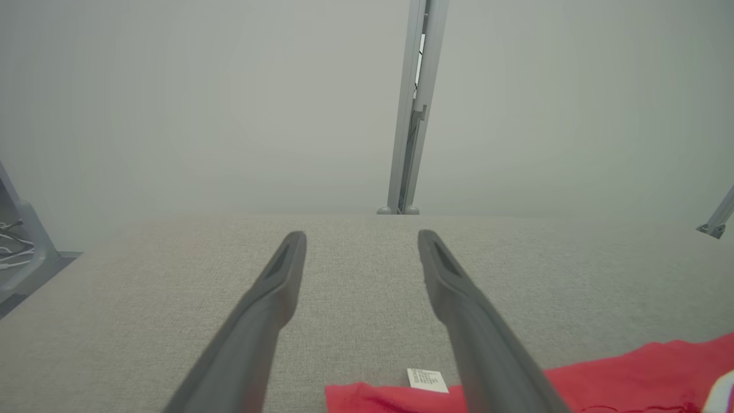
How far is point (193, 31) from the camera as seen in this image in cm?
55.0

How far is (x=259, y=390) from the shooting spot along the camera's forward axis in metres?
0.063

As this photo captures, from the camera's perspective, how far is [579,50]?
601 millimetres

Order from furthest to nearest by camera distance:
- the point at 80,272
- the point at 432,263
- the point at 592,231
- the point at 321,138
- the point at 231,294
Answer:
the point at 321,138
the point at 592,231
the point at 80,272
the point at 231,294
the point at 432,263

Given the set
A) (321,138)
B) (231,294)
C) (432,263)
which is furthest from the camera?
(321,138)

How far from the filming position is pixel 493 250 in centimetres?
37.7

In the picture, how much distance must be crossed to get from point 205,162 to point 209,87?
0.178 metres

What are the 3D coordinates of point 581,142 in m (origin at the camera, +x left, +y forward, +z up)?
(-0.544, 0.706, 0.189)

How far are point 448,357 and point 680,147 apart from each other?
0.964 m

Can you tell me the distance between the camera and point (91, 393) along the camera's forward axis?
0.190 meters

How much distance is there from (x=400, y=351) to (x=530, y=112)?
0.671m

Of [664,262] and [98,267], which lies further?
[664,262]

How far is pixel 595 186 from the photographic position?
76.9 cm

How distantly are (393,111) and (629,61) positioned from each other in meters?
0.550

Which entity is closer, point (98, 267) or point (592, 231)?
point (98, 267)

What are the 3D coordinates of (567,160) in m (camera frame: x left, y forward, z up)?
(-0.526, 0.731, 0.146)

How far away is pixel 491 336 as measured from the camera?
0.207ft

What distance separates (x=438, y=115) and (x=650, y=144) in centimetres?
58.1

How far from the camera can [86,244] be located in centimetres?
78.0

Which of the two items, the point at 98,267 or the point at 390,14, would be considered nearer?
the point at 98,267

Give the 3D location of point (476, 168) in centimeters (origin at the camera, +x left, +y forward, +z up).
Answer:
(-28.2, 73.6, 12.4)

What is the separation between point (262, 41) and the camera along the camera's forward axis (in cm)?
56.6

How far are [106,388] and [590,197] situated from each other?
3.394 feet
